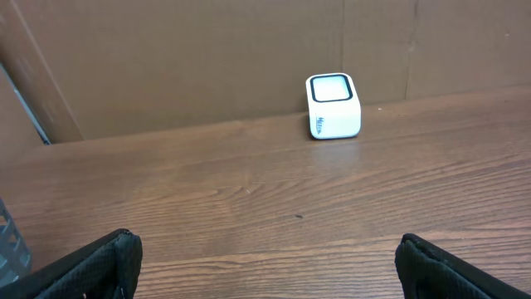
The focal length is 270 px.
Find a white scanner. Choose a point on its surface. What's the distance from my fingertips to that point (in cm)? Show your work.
Where the fingertips would meet: at (264, 245), depth ≈ 9.5 cm
White scanner: at (334, 108), depth ≈ 47.4 cm
Ahead = object depth - fingertip depth = 47.4 - 9.5 = 37.9 cm
Right of the fingertips ≈ 12.0 cm
Down from the fingertips ≈ -10.8 cm
Distance = √(ahead² + right² + down²) = √(37.9² + 12.0² + (-10.8)²) = 41.2 cm
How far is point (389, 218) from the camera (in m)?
0.319
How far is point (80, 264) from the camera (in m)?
0.068
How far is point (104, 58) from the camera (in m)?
0.595
